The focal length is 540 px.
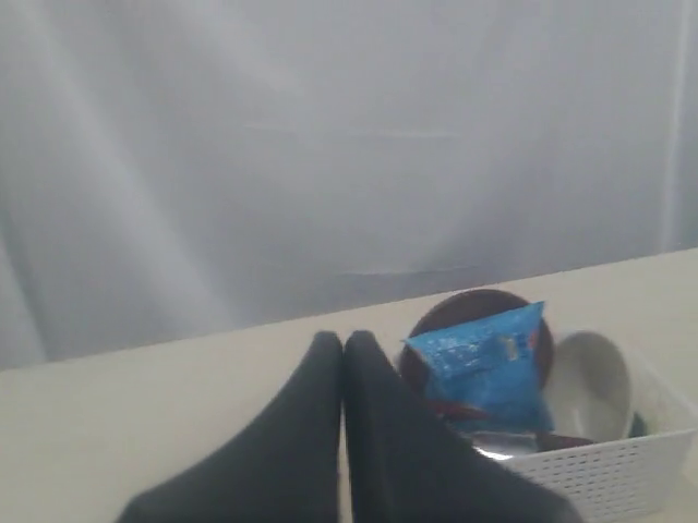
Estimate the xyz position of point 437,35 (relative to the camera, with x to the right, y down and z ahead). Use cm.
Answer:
(13.9, -31.1, 82.9)

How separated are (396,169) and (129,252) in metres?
0.444

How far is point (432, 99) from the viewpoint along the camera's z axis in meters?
0.866

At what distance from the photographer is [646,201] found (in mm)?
1048

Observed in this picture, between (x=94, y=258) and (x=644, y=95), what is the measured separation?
37.79 inches

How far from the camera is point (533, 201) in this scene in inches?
38.85

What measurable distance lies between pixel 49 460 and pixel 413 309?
0.446 metres

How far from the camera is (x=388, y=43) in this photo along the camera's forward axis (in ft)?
2.675

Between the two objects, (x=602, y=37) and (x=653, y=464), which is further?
(x=602, y=37)

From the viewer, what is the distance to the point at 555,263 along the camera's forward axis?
3.464 feet

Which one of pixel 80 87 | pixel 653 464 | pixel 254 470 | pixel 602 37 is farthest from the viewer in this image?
pixel 602 37

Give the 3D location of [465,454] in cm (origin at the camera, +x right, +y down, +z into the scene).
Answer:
(1.5, 2.8, 6.9)

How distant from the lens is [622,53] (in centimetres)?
91.5

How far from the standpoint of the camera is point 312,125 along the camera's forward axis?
834mm

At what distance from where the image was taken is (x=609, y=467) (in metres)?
0.395

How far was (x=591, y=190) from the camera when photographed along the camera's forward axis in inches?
39.66

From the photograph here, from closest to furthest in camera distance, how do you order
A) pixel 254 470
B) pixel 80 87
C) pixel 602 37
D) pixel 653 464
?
1. pixel 254 470
2. pixel 653 464
3. pixel 80 87
4. pixel 602 37

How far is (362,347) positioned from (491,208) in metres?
0.904

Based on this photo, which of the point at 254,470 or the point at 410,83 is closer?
the point at 254,470

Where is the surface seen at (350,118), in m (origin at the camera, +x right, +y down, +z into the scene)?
(0.006, -0.188, 0.844)

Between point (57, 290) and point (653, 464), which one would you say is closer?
point (653, 464)

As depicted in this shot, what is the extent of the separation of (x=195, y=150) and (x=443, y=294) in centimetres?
42.0

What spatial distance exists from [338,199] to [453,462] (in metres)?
0.831
